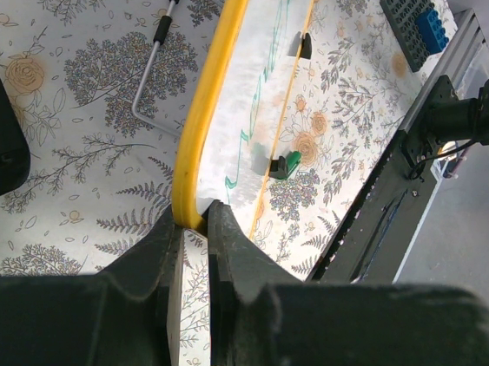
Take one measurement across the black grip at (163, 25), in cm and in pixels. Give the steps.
Physical size ~ 2.8 cm
Edges: (157, 42), (168, 15)
Apparent size = sqrt((168 - 157)**2 + (42 - 15)**2) = 29 px
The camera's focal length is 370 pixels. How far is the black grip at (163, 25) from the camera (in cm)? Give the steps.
Depth = focal length * physical size / apparent size = 370 * 2.8 / 29 = 35.7 cm
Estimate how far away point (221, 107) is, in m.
0.146
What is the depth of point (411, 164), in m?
0.568
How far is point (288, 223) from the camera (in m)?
0.425
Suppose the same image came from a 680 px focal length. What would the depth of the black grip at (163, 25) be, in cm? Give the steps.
Depth = focal length * physical size / apparent size = 680 * 2.8 / 29 = 65.7 cm
